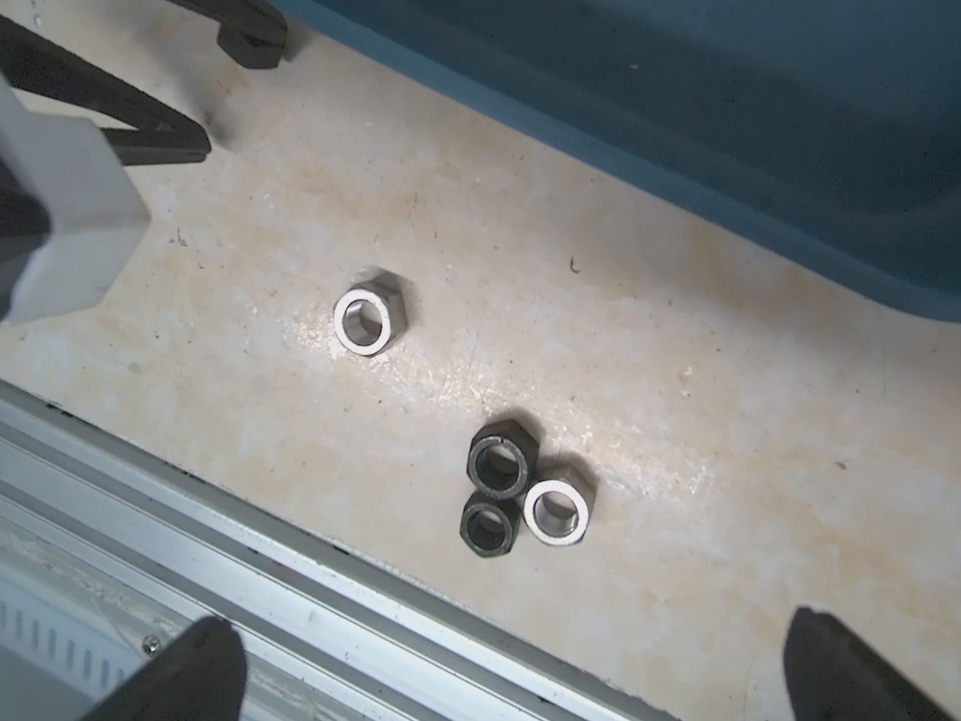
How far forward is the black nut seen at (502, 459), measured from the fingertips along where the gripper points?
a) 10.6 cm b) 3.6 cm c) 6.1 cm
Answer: a)
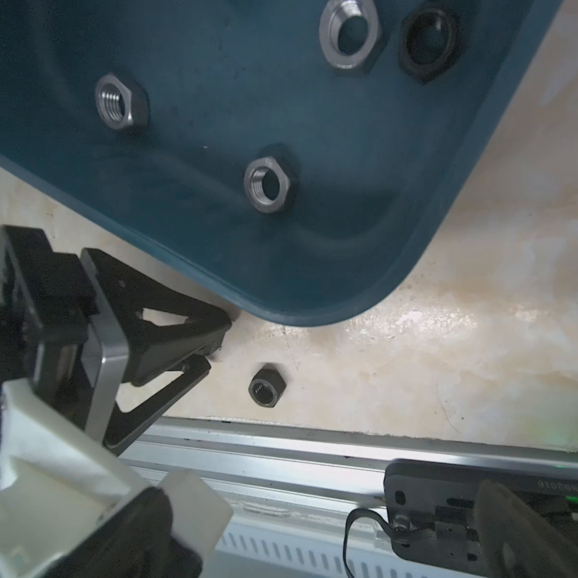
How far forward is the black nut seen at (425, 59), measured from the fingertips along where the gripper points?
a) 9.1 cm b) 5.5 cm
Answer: a)
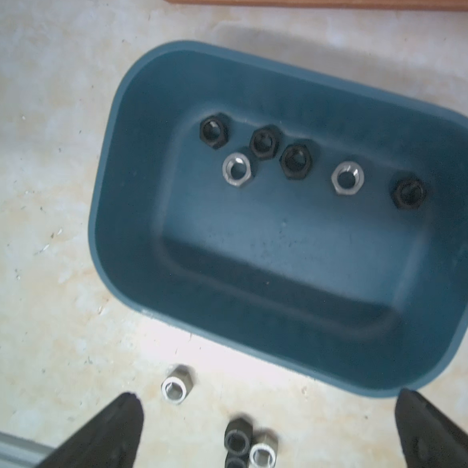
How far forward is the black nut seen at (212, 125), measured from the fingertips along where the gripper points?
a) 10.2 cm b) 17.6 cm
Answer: b)
